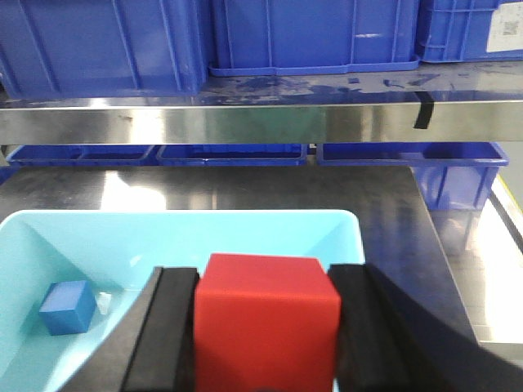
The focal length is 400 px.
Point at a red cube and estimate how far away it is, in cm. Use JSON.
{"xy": [265, 314], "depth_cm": 9.3}
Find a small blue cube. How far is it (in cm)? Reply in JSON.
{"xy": [68, 307], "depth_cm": 36.7}
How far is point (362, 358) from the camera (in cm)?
7.7
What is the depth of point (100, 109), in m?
0.58
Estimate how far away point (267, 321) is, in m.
0.09
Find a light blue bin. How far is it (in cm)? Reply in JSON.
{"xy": [344, 229], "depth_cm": 36.2}
